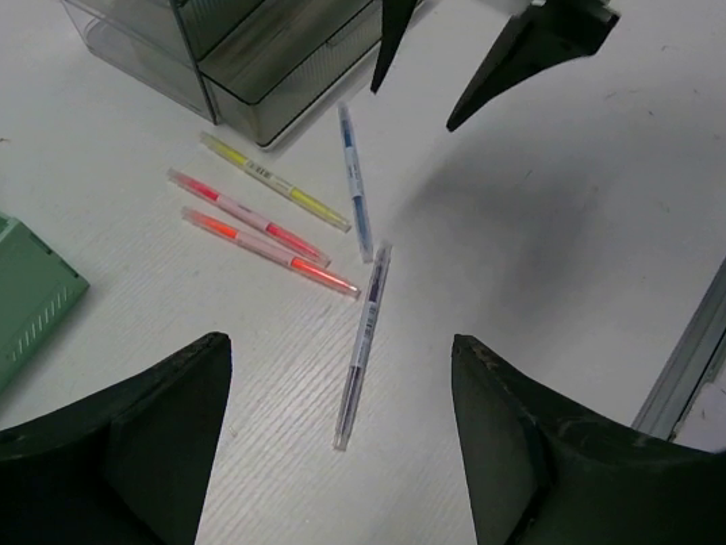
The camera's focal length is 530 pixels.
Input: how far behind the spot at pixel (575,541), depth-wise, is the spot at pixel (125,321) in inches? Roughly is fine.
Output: 12 inches.
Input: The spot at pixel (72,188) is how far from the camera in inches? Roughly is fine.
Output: 17 inches.
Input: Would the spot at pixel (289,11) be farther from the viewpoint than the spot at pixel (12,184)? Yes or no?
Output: Yes.
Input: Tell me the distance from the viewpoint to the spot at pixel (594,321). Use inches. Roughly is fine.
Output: 15 inches.
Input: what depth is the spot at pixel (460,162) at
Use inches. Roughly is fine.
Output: 17 inches.
